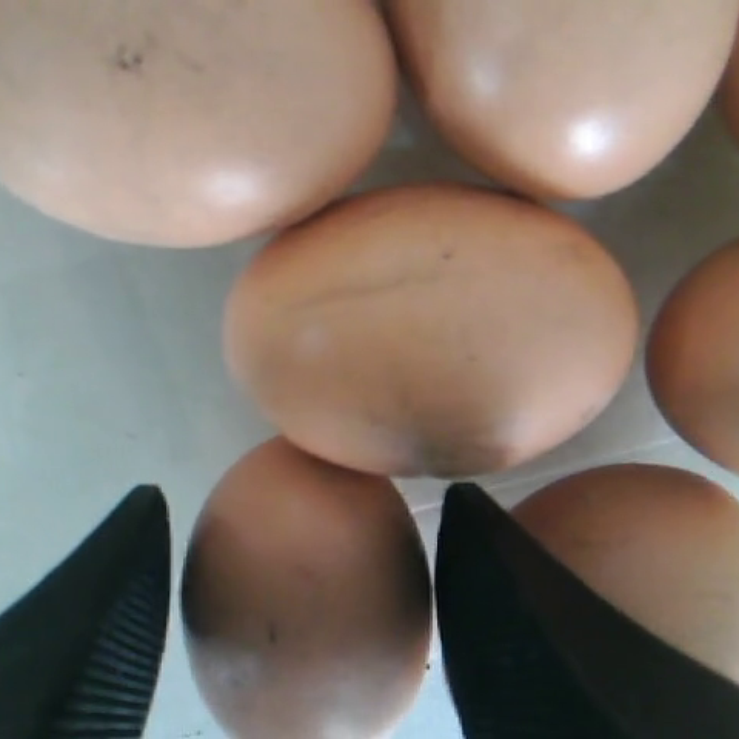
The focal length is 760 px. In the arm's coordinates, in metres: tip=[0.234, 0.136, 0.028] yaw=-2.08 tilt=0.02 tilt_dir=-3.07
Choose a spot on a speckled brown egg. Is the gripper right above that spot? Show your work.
Speckled brown egg: pixel (656, 538)
Spot straight below the gripper: (306, 538)
Offset right in the picture ≈ 0.049 m
Offset up in the picture ≈ 0.009 m
Picture right, in the arm's axes = (cos(yaw), sin(yaw)) = (cos(-2.08), sin(-2.08)) = (-0.487, -0.873)
Picture up, in the arm's axes = (-sin(yaw), cos(yaw)) = (0.873, -0.487)
Move = offset right × picture right + offset up × picture up = 0.049 × (-0.487, -0.873) + 0.009 × (0.873, -0.487) = (-0.016, -0.047) m
New position = tip + move = (0.234, 0.136) + (-0.016, -0.047) = (0.218, 0.089) m
Distance to move = √((-0.016)² + (-0.047)²) = 0.050 m
Lined up (within 0.02 m)? 0.050 ≥ 0.02, so no
